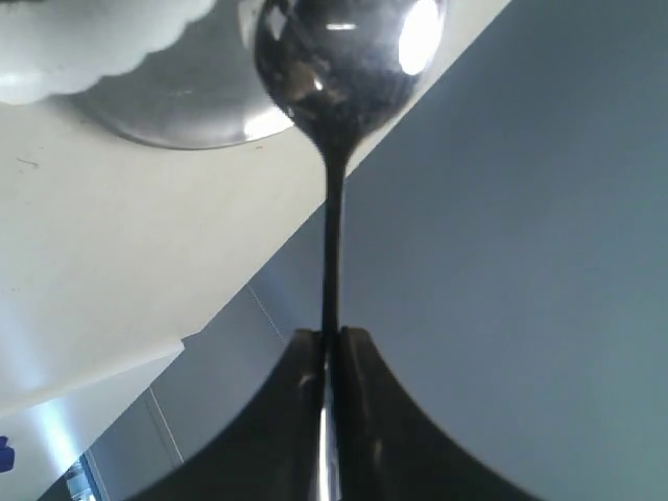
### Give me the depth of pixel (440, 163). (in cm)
82.4 cm

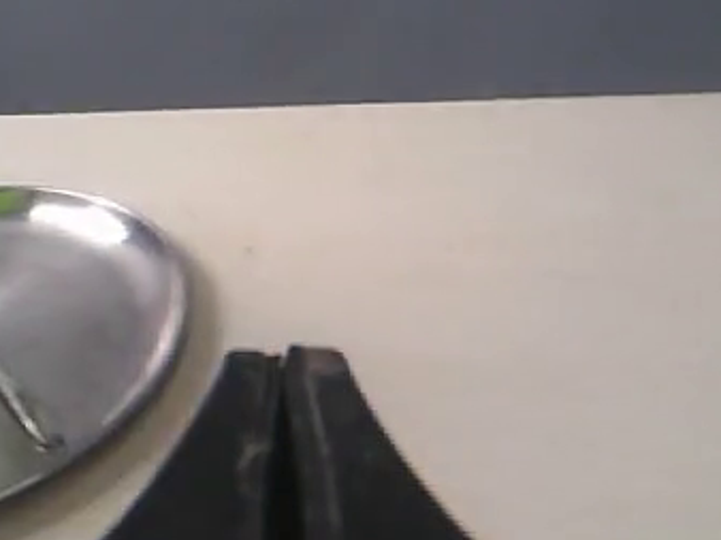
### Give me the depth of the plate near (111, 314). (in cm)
51.8 cm

